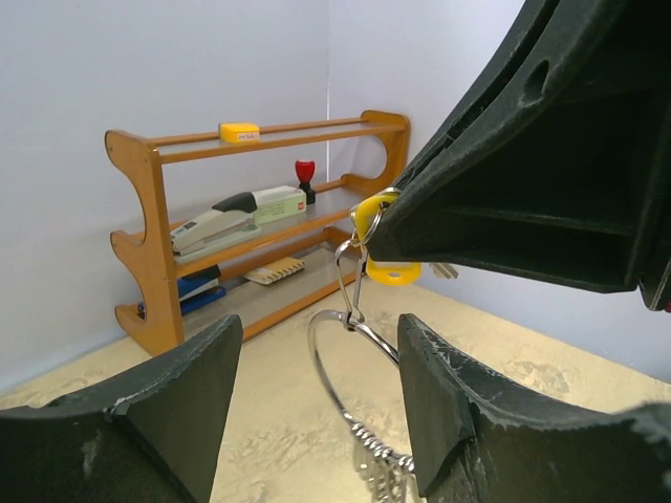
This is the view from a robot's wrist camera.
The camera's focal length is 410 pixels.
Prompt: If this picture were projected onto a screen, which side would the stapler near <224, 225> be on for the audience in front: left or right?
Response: left

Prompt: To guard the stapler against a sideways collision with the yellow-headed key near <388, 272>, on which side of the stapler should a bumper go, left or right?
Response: right

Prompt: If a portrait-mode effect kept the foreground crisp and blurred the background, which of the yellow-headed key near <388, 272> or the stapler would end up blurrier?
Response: the stapler

